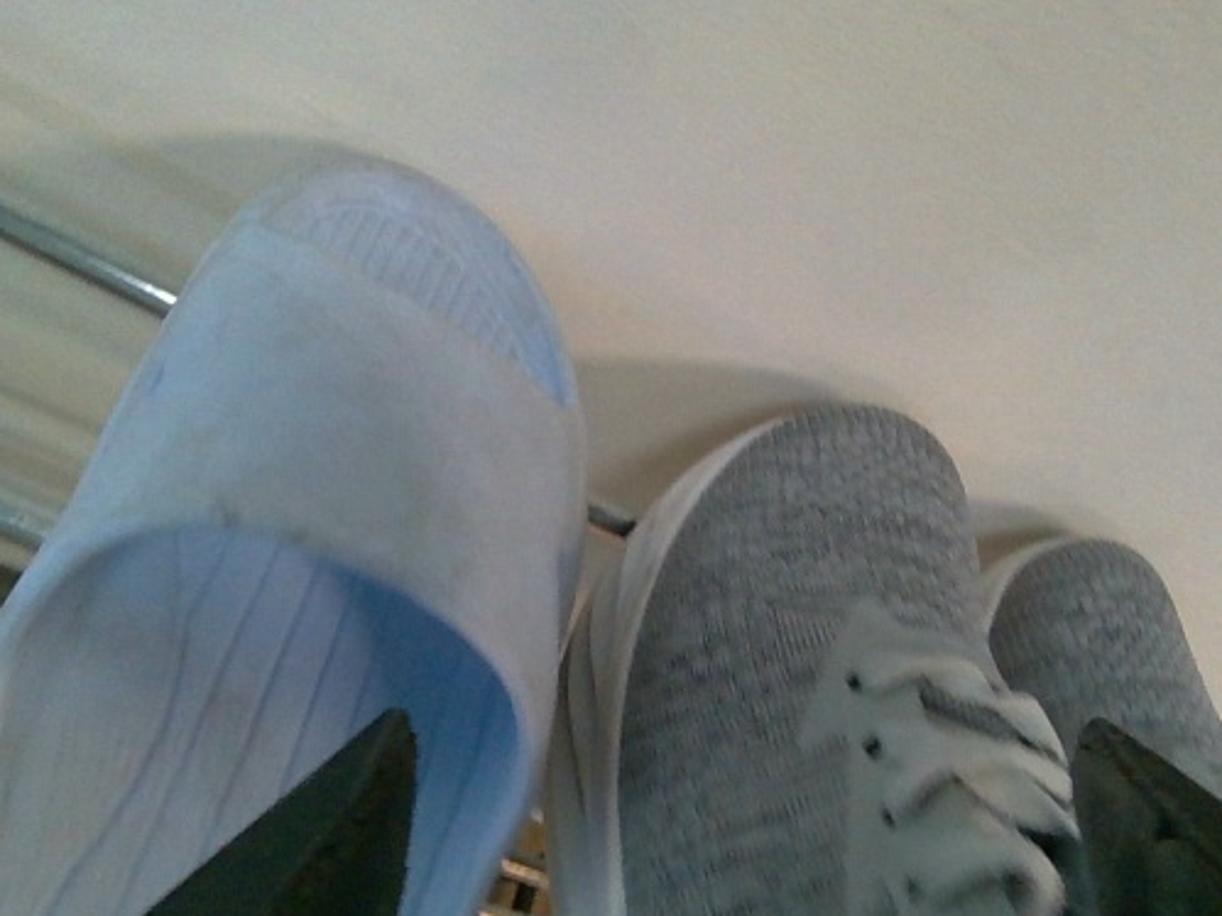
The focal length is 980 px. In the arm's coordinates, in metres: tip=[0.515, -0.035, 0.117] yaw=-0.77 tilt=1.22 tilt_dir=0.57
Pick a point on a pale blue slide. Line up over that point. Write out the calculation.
Pale blue slide: at (297, 662)
Spot straight below the gripper: (468, 893)
Gap right in the image ≈ -0.032 m
Gap up in the image ≈ 0.030 m
Image right, in the arm's axes = (cos(yaw), sin(yaw)) = (cos(-0.77), sin(-0.77)) = (0.718, -0.696)
Image up, in the arm's axes = (-sin(yaw), cos(yaw)) = (0.696, 0.718)
Move = gap right × image right + gap up × image up = -0.032 × (0.718, -0.696) + 0.030 × (0.696, 0.718) = (-0.002, 0.044) m
Goal = tip + move = (0.515, -0.035) + (-0.002, 0.044) = (0.513, 0.009) m
Distance to move = √((-0.002)² + 0.044²) = 0.044 m
Lined up before moving (within 0.02 m)? 0.044 ≥ 0.02, so no
